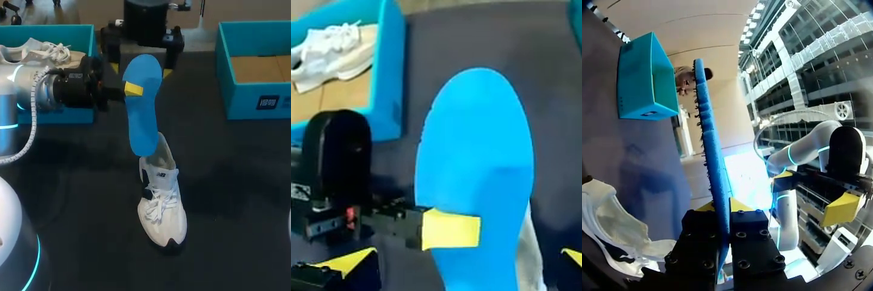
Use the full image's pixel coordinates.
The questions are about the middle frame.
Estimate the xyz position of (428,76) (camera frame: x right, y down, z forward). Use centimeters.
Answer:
(-1.9, -14.7, 52.8)

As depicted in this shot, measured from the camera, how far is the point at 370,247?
46.3 cm

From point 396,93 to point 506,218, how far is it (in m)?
0.377

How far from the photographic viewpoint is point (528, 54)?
496 millimetres

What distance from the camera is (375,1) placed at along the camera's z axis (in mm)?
479

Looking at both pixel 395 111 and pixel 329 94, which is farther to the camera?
pixel 329 94

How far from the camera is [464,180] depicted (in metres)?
0.178

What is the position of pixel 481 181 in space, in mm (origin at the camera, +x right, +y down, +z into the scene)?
(32, 26, 176)

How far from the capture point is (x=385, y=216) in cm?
16.9

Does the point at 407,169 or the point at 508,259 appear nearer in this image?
the point at 508,259

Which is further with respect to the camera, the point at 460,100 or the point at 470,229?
the point at 460,100

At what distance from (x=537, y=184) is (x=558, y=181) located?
0.138ft

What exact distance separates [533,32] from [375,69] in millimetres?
366

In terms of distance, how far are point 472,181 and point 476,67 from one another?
0.390 meters

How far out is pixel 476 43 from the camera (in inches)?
20.77

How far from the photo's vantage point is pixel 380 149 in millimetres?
509

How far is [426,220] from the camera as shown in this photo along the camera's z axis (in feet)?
0.519
